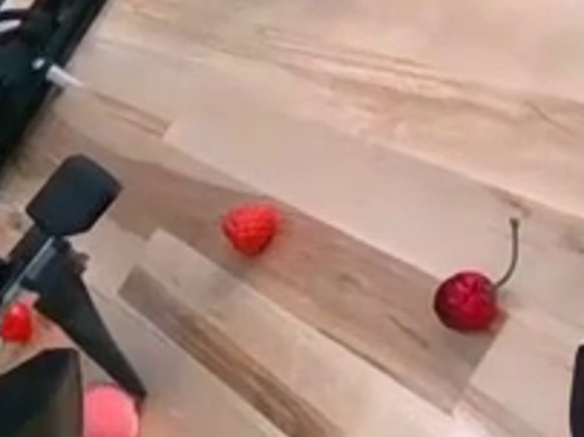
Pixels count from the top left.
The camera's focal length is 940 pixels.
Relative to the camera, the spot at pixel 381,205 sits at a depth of 16 inches.
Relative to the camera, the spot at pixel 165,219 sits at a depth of 20 inches.
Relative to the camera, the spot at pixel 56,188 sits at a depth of 17 inches.
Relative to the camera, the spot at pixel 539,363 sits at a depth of 13 inches.
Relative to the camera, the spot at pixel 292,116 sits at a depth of 19 inches.
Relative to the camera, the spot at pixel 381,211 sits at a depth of 16 inches.
